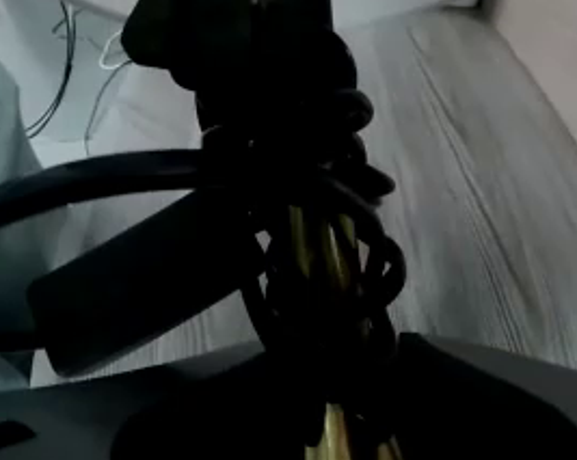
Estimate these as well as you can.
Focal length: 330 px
more distant: the spot at 521,124 or the spot at 500,65 = the spot at 500,65
farther from lens, the spot at 575,195 or the spot at 385,72 = the spot at 385,72
the spot at 316,236 z distance from camera = 0.095 metres
viewer distance to the spot at 558,184 = 0.217 metres
depth reading for the spot at 534,206 = 0.211 metres
true distance the spot at 575,195 to the spot at 558,184 = 0.019 metres
